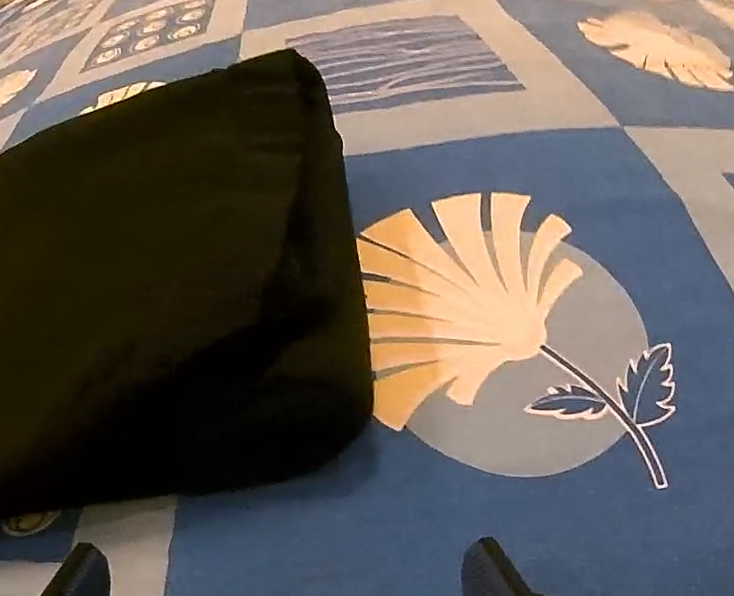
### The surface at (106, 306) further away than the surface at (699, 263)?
No.

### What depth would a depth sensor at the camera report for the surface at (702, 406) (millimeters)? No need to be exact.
175

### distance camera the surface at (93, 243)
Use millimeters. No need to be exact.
199

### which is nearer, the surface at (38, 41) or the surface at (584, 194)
surface at (584, 194)

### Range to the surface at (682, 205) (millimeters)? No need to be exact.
246

